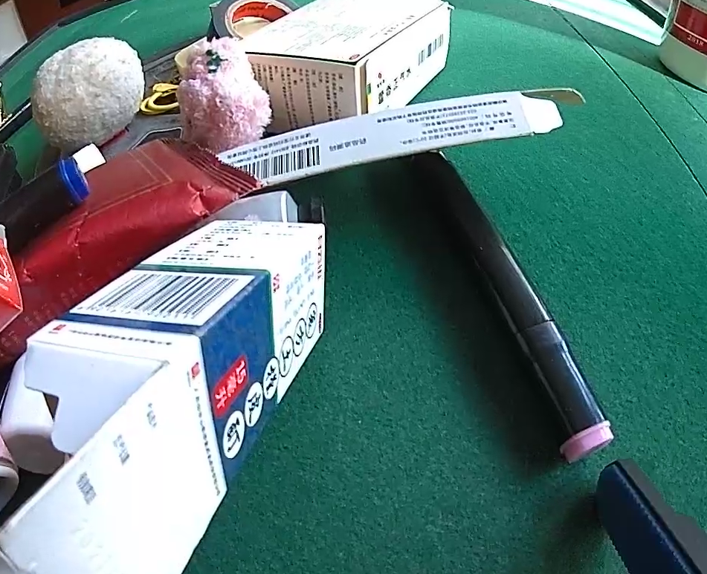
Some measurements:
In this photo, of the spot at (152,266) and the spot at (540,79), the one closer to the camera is the spot at (152,266).
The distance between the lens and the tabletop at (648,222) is 160 mm.
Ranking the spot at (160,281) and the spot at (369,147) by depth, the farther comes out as the spot at (369,147).
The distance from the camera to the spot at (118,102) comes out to 205 mm.
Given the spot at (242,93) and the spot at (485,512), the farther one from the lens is the spot at (242,93).
